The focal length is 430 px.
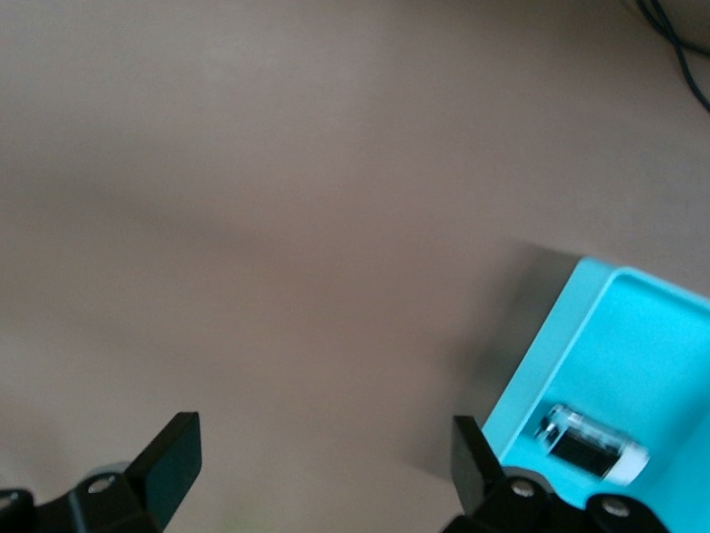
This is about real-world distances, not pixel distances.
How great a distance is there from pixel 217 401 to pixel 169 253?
0.19 metres

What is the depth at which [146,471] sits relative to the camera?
0.373ft

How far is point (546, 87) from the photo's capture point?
15.77 inches

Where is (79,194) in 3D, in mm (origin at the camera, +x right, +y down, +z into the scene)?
(-319, -84, 487)

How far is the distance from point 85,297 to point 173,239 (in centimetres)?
14.4

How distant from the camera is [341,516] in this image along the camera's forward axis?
555 millimetres

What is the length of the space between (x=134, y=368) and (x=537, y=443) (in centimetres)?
49.5

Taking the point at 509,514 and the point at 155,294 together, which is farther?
the point at 155,294

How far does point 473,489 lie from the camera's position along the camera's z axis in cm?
11.9

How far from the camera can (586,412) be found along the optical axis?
1.557 feet

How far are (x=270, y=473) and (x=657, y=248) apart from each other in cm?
51.7

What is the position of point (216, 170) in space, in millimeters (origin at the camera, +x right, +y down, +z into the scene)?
(-151, -104, 458)

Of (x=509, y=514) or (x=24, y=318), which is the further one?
(x=24, y=318)

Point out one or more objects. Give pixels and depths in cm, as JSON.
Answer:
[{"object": "jeep", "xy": [588, 444], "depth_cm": 45.9}]

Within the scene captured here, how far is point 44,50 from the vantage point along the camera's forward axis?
448 mm

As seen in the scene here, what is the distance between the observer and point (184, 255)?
490mm

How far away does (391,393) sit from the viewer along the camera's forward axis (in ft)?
1.64

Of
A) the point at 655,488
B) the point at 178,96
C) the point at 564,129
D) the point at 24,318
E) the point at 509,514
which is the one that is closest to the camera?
the point at 509,514
